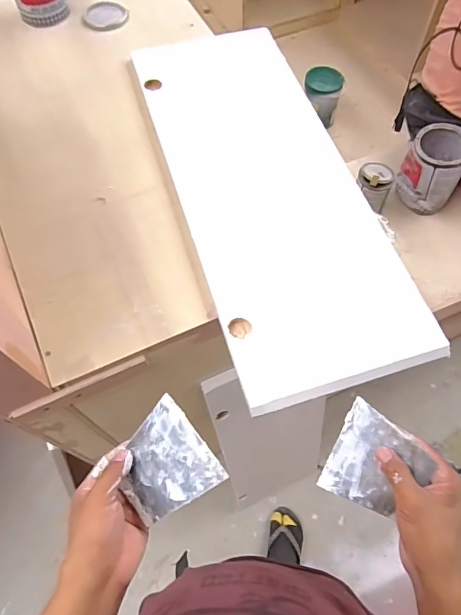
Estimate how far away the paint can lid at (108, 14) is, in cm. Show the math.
Edges: (82, 16), (129, 16)
Real size ≈ 10.0 cm
Size in the image = 129 - 82 = 47 px
Focal length ≈ 430 px
Distance from the camera = focal length · real size / size in the image = 430 · 10.0 / 47 = 91.5 cm
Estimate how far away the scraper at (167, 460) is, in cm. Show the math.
Edges: (163, 395), (222, 483)
Real size ≈ 11.1 cm
Size in the image = √((222 - 163)² + (483 - 395)²) = 106 px
Distance from the camera = focal length · real size / size in the image = 430 · 11.1 / 106 = 45.0 cm
